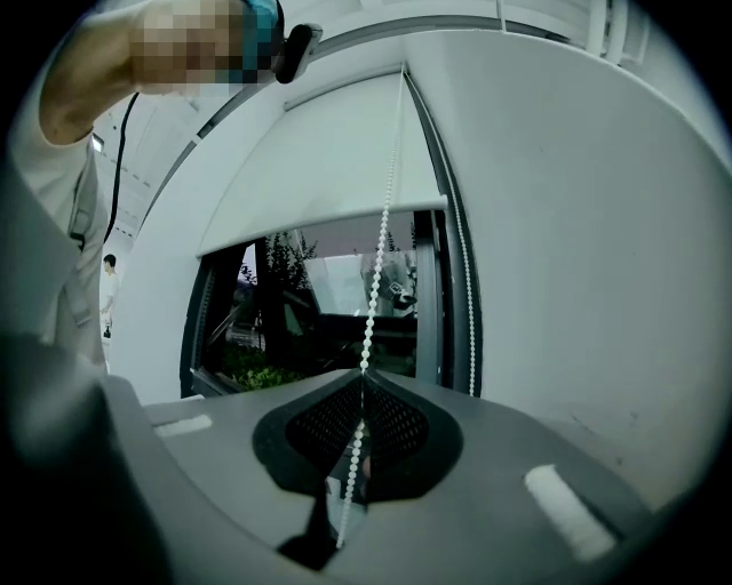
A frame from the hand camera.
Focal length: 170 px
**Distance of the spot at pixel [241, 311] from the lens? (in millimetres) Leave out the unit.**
604

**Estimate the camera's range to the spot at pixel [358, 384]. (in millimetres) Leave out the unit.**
98

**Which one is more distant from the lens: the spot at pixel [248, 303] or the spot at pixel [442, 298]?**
spot at pixel [248, 303]

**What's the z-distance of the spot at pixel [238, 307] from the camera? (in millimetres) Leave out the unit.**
591

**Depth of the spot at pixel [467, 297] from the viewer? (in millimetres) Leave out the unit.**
200

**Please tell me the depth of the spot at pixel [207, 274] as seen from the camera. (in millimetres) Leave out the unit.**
460

